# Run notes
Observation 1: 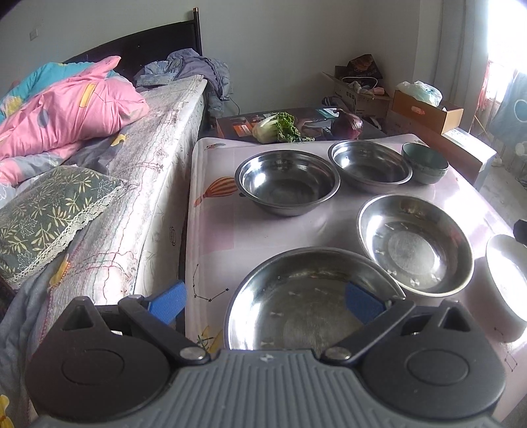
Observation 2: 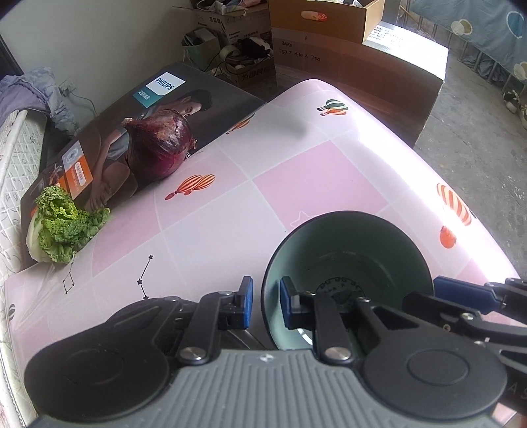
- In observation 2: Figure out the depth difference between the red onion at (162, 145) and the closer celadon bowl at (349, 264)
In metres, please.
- 0.101 m
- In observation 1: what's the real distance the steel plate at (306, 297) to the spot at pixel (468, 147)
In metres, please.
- 1.128 m
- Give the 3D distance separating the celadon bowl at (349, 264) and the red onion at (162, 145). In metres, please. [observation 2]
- 0.249 m
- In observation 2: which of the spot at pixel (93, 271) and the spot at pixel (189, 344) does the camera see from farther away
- the spot at pixel (93, 271)
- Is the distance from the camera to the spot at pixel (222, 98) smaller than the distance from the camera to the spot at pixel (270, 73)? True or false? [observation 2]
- true
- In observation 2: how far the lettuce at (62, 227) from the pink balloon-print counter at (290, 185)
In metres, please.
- 0.303 m
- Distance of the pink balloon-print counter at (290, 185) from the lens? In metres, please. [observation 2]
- 0.240 m
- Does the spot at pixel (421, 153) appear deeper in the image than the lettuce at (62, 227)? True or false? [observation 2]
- true
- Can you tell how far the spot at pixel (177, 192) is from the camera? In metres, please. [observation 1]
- 0.630 m
